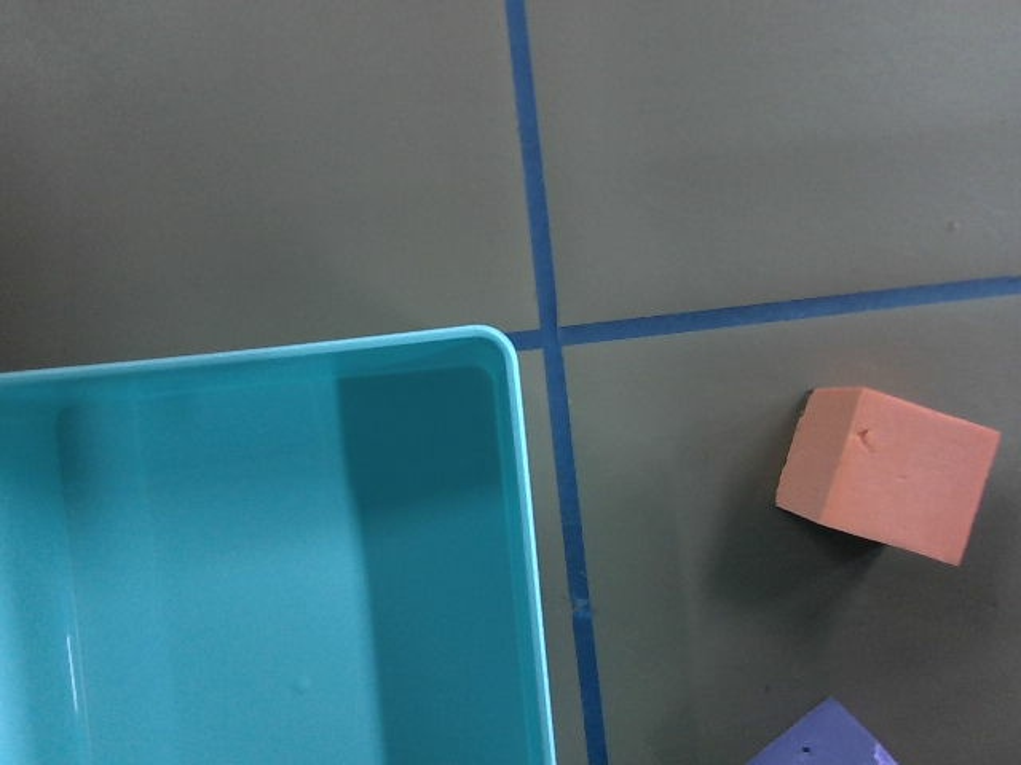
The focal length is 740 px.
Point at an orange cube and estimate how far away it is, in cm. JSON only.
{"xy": [884, 469], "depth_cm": 31.4}
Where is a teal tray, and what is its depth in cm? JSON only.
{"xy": [267, 550], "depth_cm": 36.8}
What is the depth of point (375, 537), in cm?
36.9
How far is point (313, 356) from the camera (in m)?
0.284
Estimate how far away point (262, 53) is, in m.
0.370
